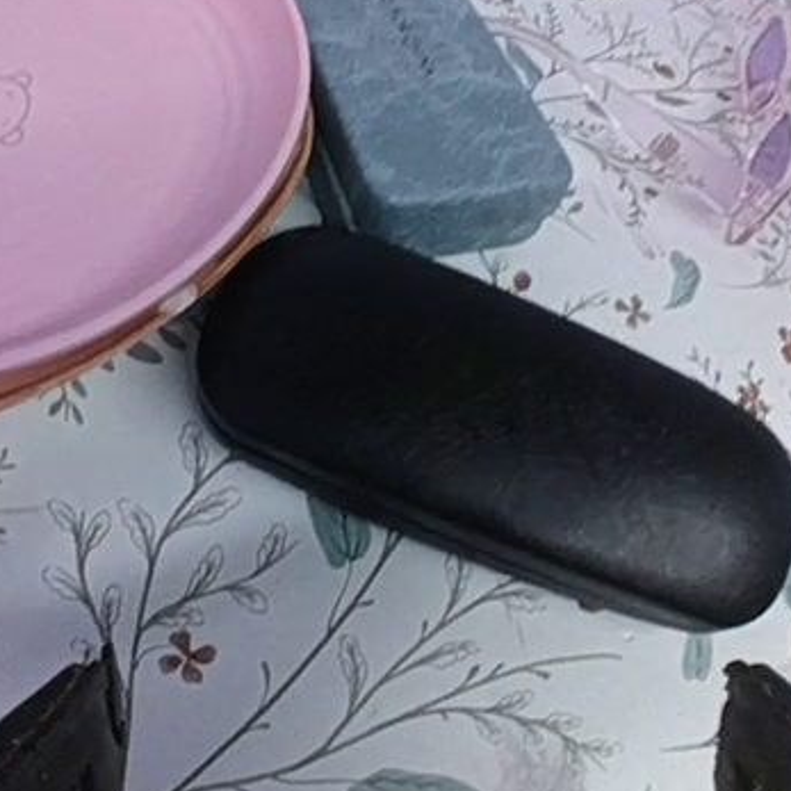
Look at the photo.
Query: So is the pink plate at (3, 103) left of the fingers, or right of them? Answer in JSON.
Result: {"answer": "left"}
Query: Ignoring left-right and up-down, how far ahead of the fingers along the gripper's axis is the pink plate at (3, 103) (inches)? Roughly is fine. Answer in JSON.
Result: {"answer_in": 6}
